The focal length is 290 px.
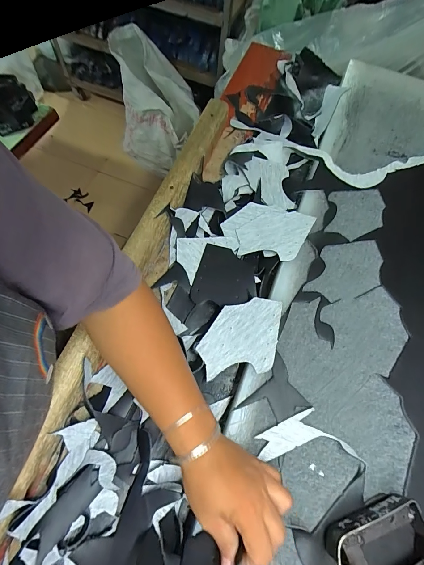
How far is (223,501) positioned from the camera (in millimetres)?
279

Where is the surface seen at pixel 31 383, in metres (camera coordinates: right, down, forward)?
(-0.140, 0.078, 0.227)

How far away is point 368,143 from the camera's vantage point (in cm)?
59.3

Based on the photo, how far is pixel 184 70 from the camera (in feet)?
4.419

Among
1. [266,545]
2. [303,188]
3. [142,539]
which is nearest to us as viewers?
[266,545]

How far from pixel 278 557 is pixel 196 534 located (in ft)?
0.304

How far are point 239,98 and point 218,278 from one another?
0.419 meters

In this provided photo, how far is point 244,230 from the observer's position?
49.6 cm

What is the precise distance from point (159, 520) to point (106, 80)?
1905 mm

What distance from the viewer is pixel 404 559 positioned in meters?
0.315

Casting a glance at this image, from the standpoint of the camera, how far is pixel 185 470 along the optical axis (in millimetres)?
296

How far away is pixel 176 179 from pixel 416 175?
459 mm

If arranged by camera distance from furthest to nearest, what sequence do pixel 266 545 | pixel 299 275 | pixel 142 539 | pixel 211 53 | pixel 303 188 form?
pixel 211 53
pixel 303 188
pixel 299 275
pixel 142 539
pixel 266 545

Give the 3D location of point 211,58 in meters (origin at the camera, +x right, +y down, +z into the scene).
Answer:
(-0.003, -0.971, 1.270)

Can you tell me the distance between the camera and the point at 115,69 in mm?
1525

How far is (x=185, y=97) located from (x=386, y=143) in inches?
42.09

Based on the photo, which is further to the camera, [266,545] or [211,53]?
[211,53]

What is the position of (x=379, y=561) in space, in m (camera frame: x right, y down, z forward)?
(0.178, 0.297, 0.311)

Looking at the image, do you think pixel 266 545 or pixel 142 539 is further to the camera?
pixel 142 539

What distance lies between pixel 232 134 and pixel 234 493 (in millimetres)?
588

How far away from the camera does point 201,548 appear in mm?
313

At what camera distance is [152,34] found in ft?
4.445

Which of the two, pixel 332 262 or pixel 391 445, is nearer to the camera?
pixel 391 445
